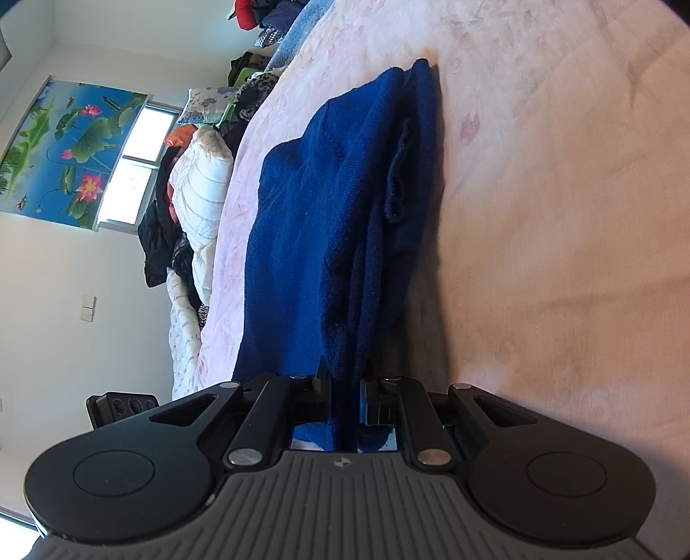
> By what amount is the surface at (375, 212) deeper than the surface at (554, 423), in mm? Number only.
78
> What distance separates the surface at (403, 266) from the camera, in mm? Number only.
142
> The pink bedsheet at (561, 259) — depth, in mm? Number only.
98
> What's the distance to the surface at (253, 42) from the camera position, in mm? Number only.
1913
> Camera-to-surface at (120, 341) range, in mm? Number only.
1710
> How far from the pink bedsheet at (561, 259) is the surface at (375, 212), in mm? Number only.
81
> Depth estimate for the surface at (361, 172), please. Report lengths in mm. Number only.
141
